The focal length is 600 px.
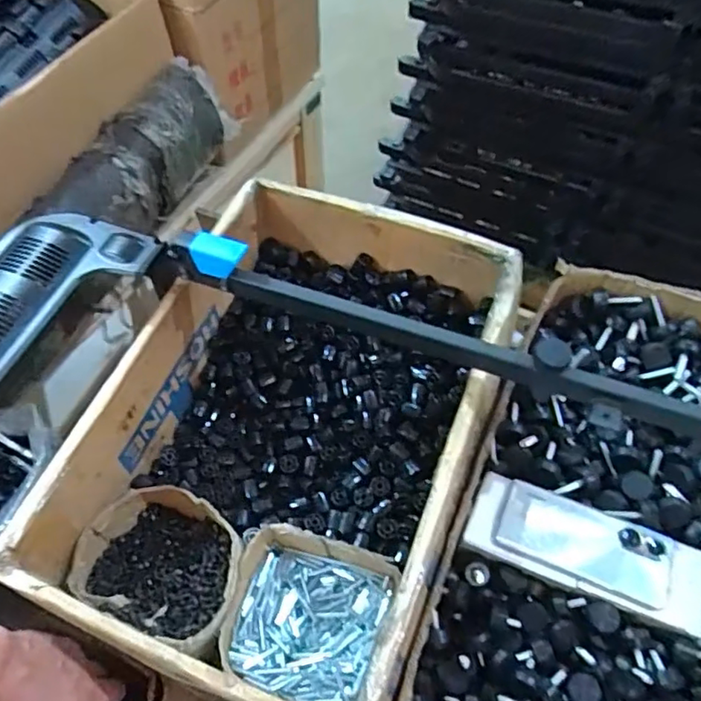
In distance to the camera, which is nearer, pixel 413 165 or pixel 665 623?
pixel 665 623

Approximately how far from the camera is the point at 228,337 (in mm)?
766

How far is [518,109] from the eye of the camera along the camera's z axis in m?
1.348

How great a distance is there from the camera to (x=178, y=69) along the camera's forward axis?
0.864 meters

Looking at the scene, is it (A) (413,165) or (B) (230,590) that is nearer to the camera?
(B) (230,590)

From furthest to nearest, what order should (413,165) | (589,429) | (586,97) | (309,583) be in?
(413,165) > (586,97) > (589,429) > (309,583)

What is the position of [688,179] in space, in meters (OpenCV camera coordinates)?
(0.712, -0.358, 1.318)

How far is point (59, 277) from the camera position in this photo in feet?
1.895

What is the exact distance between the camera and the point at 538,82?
1.270m

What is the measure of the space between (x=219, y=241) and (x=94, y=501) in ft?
0.995

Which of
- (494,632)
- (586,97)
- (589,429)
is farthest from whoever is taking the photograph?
(586,97)

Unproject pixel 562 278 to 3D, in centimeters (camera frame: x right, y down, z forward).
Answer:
(24.6, -8.3, 71.6)

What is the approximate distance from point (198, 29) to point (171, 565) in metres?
0.738

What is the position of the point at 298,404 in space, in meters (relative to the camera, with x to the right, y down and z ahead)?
(-0.067, 0.068, 0.746)

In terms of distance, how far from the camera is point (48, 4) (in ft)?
2.573

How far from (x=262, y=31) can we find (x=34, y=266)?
1.931ft

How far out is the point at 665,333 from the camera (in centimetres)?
70.9

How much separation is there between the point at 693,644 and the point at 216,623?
1.451 feet

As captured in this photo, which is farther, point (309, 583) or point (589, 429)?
point (589, 429)

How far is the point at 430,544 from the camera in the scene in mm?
505

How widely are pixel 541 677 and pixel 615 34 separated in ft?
3.499

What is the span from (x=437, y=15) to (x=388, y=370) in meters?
0.881

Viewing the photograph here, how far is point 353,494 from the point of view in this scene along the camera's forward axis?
64.8 cm
